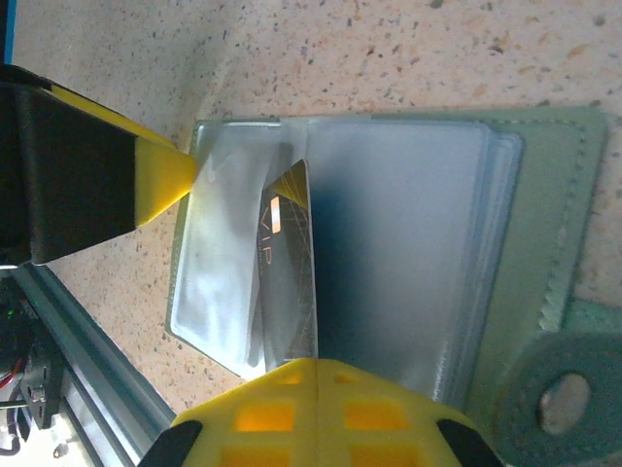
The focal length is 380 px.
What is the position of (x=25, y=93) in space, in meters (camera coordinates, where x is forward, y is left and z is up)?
(0.116, 0.089, 0.044)

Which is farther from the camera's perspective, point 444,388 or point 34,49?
point 34,49

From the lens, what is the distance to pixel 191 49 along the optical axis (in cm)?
19.2

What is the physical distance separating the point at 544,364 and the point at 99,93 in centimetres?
30.9

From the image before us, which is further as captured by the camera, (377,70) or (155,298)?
(155,298)

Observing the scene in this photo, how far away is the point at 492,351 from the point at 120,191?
13.4 centimetres

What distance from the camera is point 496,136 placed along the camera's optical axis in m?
0.089

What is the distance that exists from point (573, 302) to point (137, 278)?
0.708 ft

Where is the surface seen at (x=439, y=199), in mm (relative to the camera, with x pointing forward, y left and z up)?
(96, -32, 9)

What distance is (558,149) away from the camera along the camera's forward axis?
0.271ft

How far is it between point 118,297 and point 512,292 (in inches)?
9.19

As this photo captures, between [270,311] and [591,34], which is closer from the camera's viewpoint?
[591,34]

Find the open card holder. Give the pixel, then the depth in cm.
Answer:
(544,224), 8.4 cm

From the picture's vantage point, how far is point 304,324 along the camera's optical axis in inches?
3.92

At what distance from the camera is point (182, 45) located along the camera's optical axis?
0.652ft

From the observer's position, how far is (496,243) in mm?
89

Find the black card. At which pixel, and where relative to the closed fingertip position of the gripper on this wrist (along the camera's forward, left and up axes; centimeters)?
(290,283), offset (1.5, 0.8, 2.2)

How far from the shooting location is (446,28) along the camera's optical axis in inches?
4.14

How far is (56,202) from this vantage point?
0.129 meters
